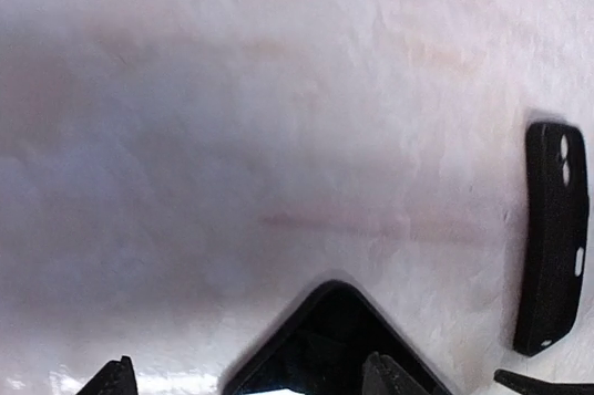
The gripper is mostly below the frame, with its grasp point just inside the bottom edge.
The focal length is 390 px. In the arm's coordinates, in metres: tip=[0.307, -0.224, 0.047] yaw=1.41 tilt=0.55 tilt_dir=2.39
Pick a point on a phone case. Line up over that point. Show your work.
Phone case: pixel (552, 237)
Going straight down, the gripper lands at: (209, 327)
Error right in the picture: about 0.219 m
Error up in the picture: about 0.013 m
Picture right, in the arm's axes = (cos(yaw), sin(yaw)) = (cos(1.41), sin(1.41)) = (0.160, 0.987)
Picture up, in the arm's axes = (-sin(yaw), cos(yaw)) = (-0.987, 0.160)
Move = error right * picture right + error up * picture up = 0.219 * (0.160, 0.987) + 0.013 * (-0.987, 0.160) = (0.022, 0.218) m
Goal = tip + move = (0.307, -0.224) + (0.022, 0.218) = (0.329, -0.006) m
Length of the move = sqrt(0.022^2 + 0.218^2) = 0.219 m
Lined up already (within 0.02 m)? 0.219 >= 0.02, so no
